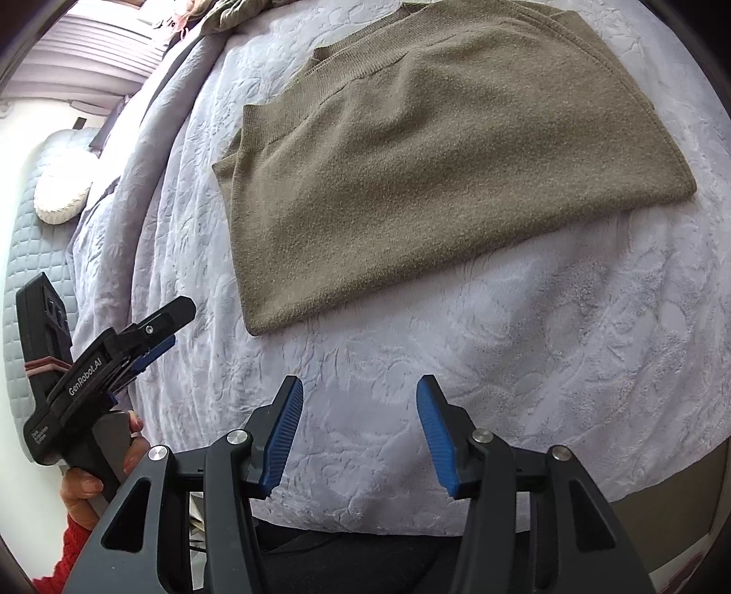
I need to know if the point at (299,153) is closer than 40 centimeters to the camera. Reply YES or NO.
YES
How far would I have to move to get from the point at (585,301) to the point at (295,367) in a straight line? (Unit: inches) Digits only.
8.8
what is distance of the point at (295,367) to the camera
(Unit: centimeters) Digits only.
23.4
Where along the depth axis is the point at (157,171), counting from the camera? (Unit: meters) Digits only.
0.382
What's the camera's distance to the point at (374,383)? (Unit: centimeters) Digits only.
19.8
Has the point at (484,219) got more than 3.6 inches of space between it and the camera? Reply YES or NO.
YES
